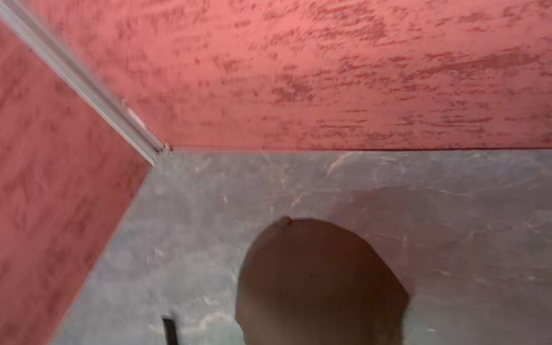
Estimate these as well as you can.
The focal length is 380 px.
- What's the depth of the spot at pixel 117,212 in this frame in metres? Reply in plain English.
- Looking through the camera, the spot at pixel 117,212 is about 0.811 m away.
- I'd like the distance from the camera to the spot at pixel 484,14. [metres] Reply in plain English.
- The scene depth at the spot at pixel 484,14 is 0.345 m.
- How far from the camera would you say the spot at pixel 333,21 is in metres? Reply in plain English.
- Looking through the camera, the spot at pixel 333,21 is about 0.410 m away.
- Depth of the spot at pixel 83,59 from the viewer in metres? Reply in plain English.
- The spot at pixel 83,59 has a depth from the camera of 0.691 m.
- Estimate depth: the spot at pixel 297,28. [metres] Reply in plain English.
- From the lens, the spot at pixel 297,28 is about 0.436 m away.
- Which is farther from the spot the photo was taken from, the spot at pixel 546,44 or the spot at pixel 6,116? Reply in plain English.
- Comparing the spot at pixel 546,44 with the spot at pixel 6,116, the object at greater depth is the spot at pixel 6,116.
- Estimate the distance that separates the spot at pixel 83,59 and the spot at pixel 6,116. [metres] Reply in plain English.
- The estimated distance from the spot at pixel 6,116 to the spot at pixel 83,59 is 0.162 m.
